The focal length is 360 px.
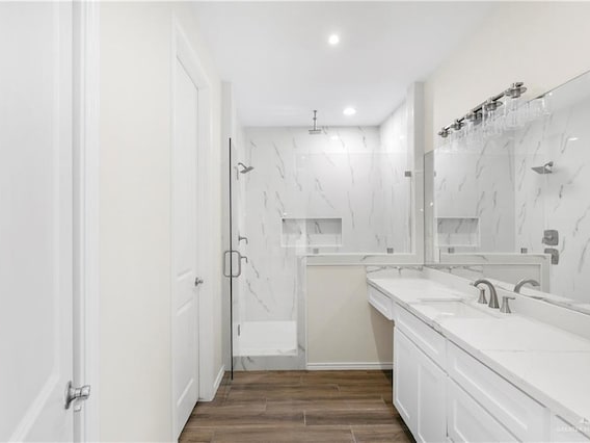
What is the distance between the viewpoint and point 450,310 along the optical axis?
223cm

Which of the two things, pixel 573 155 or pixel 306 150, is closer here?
pixel 573 155

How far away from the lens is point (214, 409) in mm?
2574

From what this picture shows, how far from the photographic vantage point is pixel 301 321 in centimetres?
336

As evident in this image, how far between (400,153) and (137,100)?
2714mm

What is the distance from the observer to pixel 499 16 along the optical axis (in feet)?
7.49

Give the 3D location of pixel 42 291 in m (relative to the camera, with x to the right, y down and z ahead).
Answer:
(-0.53, 0.15, 0.75)

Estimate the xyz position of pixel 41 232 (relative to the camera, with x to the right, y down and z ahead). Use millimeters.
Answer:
(-537, 23, 753)

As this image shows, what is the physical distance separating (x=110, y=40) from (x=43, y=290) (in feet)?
2.75

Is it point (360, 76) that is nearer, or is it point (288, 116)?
point (360, 76)

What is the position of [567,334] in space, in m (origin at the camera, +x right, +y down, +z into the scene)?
(1.19, 0.49, 1.63)

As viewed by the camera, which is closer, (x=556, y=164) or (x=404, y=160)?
(x=556, y=164)

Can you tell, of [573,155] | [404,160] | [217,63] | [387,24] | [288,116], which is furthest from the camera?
[288,116]

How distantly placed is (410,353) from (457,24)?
2.16 meters

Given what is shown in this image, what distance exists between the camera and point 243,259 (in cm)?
367

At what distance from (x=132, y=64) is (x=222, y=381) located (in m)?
2.58

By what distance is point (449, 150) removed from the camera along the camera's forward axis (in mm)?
2936

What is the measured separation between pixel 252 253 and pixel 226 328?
745mm

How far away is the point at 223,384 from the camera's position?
301cm

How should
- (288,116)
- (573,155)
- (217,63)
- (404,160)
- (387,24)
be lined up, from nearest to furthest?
(573,155), (387,24), (217,63), (404,160), (288,116)

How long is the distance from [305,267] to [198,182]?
1.30 meters

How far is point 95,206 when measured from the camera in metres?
1.03

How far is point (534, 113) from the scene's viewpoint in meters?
1.94
